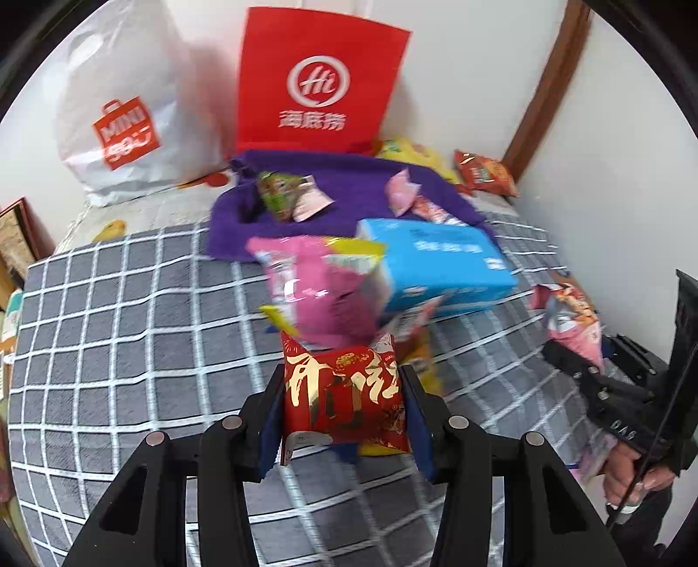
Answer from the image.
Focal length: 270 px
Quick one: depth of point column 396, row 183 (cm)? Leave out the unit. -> 34.7
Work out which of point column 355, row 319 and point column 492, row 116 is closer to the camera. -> point column 355, row 319
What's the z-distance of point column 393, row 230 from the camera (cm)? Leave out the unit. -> 22.9
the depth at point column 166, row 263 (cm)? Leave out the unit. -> 22.3
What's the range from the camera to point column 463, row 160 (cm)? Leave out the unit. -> 52.8
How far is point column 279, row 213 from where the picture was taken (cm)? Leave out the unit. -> 26.7
